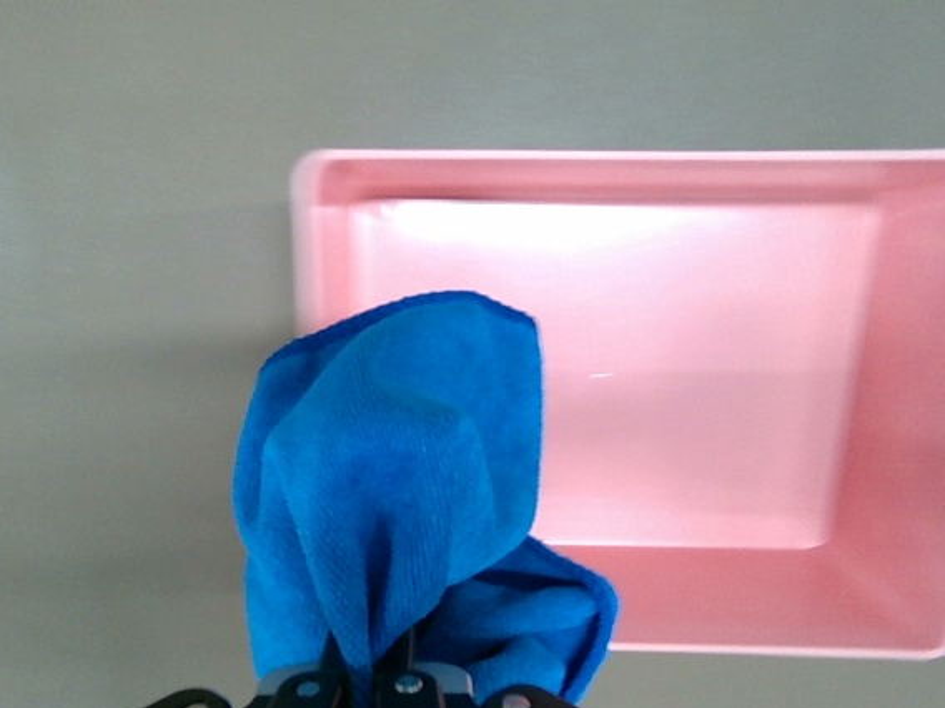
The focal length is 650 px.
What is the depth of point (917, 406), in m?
0.34
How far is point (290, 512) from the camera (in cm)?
15.5
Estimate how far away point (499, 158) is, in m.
0.27
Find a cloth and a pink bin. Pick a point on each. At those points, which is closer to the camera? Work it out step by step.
Cloth: at (391, 439), depth ≈ 14.3 cm
Pink bin: at (736, 306), depth ≈ 37.7 cm
Compare the depths: 14.3 < 37.7
Closer: cloth
